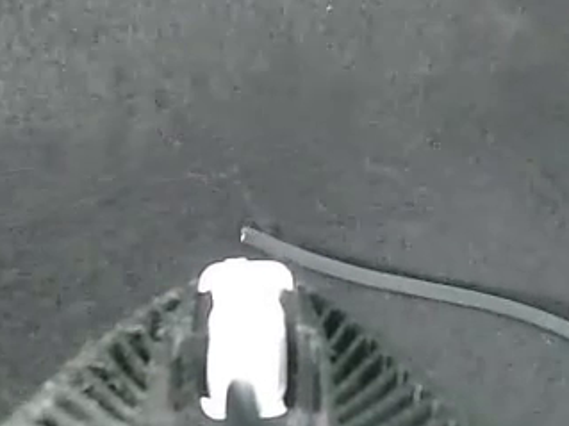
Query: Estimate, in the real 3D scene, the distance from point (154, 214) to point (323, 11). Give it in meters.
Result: Roughly 0.070 m
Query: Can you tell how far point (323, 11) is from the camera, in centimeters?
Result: Roughly 20.9 cm
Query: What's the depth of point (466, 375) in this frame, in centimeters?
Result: Roughly 22.7 cm
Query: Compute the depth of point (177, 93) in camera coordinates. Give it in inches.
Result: Roughly 8.4 in
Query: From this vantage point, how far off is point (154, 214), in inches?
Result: Roughly 8.6 in
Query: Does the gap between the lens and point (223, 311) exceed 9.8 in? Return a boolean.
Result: False
